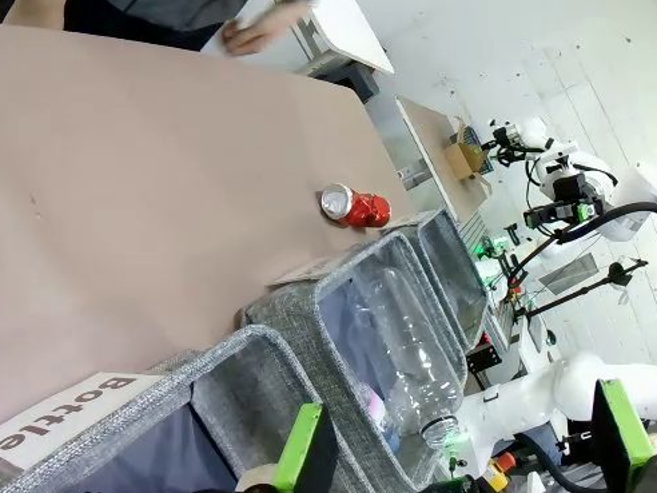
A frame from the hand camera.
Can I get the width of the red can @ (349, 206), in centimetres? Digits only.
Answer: 4.8
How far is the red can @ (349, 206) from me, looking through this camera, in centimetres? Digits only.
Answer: 66.2
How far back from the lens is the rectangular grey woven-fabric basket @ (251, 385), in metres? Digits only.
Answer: 0.344
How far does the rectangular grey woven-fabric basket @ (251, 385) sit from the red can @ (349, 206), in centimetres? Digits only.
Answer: 36.7
